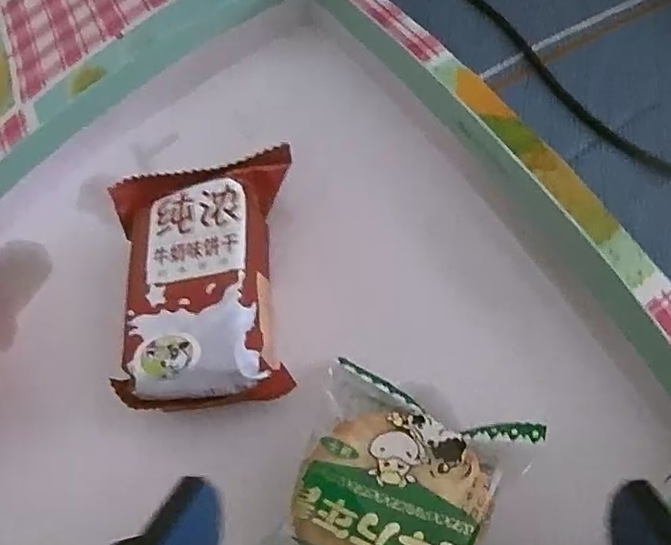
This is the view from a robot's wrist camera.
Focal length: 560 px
Query: Compute the norm of the vector from point (616,264) to point (398,408). I need it in mm.
Result: Approximately 88 millimeters.
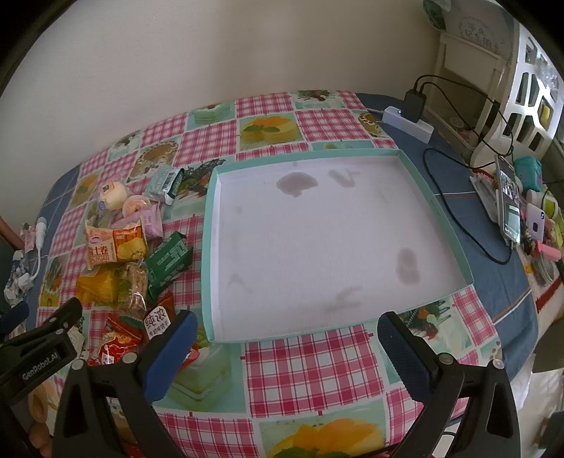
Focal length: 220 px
Query: Compute the norm of the vector from point (376,242) to point (369,345). I need it in mm.
Result: Approximately 119 millimeters.
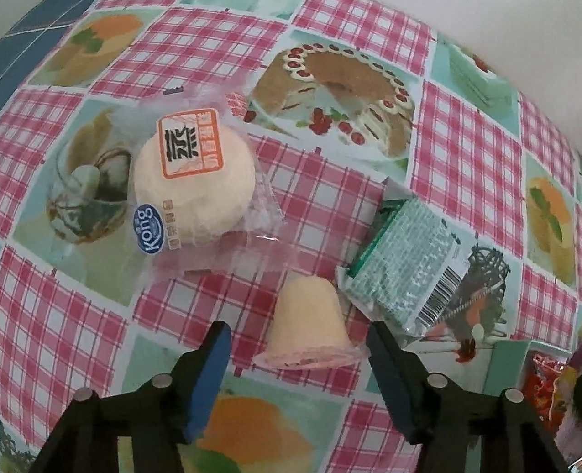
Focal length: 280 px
Query: Compute the norm of the vector from point (70,304) to point (422,163). I need it in mm.
Result: Approximately 238 millimeters.
